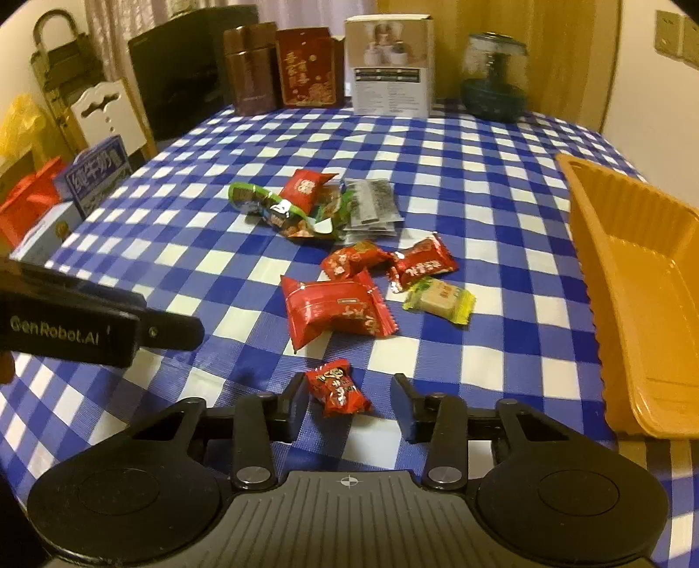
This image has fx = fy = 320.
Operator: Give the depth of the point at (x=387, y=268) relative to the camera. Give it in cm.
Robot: 24.5 cm.
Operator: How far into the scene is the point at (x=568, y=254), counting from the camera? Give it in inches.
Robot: 9.8 in.
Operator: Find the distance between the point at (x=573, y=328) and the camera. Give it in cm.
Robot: 19.7 cm.
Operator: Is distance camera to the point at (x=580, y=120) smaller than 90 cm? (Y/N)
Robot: Y.
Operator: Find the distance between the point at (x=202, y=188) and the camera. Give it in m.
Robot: 0.365 m.
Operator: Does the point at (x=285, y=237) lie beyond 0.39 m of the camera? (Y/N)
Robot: N.
